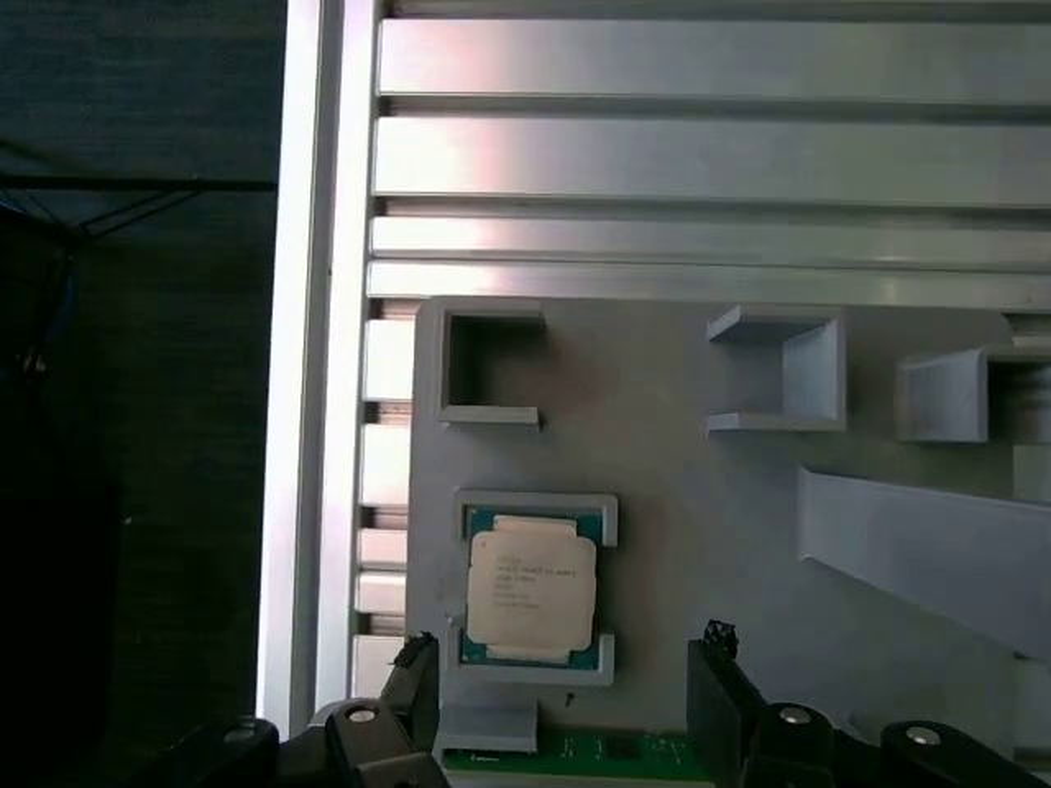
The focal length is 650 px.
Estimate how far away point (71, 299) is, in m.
1.128
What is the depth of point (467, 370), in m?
0.233
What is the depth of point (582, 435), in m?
0.238
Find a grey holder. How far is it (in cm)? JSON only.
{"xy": [979, 394], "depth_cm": 19.5}
